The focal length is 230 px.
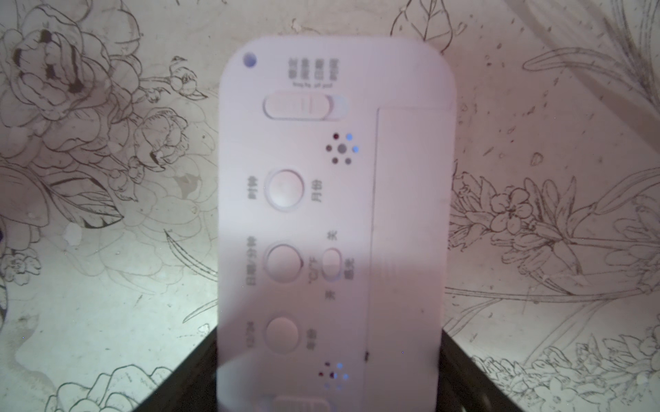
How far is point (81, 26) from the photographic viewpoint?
122 mm

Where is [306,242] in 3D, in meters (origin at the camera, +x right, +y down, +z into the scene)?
(-0.006, 0.012, 0.075)

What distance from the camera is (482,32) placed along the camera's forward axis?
113 mm

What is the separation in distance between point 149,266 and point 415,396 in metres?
0.139

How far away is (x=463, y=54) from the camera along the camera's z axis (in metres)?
0.114

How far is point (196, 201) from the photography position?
125 mm

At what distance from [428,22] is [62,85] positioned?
0.636 feet

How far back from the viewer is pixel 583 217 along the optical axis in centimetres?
11.6

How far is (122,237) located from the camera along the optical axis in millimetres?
128

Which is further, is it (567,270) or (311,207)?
(567,270)

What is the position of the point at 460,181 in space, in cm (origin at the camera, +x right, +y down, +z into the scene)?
(7.0, -1.0, 11.8)

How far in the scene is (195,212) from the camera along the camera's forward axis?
0.410ft

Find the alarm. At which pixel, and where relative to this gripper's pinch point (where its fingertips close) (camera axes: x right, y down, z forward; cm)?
[304,220], offset (-0.7, -4.5, -2.1)

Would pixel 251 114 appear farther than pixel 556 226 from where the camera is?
No

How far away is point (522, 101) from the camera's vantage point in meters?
0.114

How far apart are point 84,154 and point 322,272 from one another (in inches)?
5.79

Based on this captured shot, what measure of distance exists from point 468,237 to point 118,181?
0.618 feet
